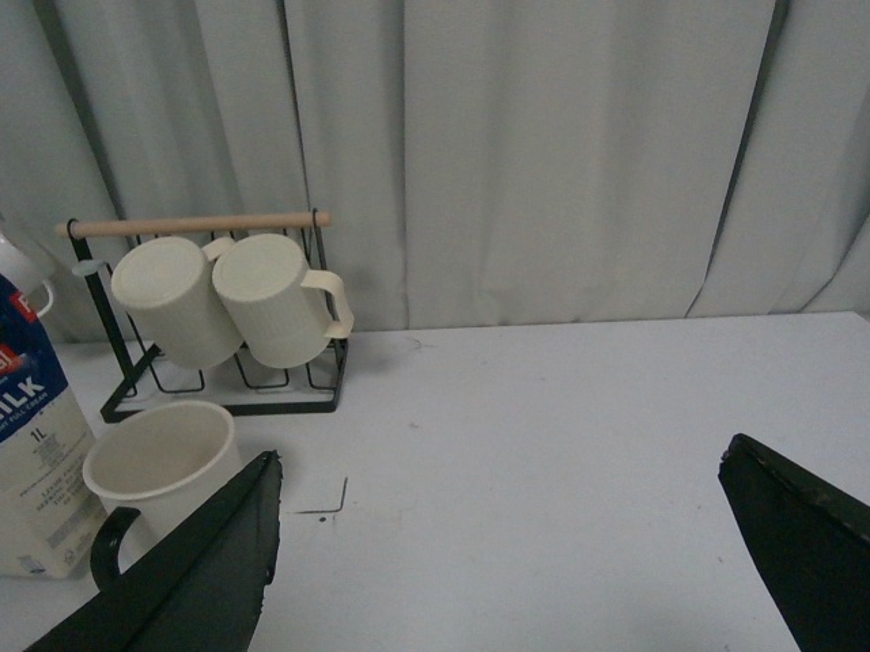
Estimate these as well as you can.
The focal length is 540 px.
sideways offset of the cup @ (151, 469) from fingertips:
22.0 cm to the left
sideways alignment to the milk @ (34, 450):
25.0 cm to the left
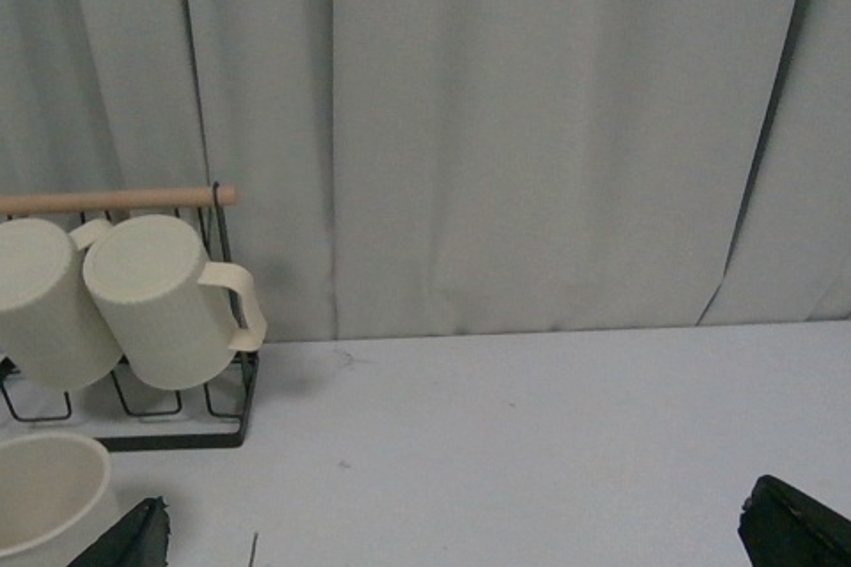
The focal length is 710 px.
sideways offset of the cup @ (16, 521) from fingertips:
21.5 cm to the left
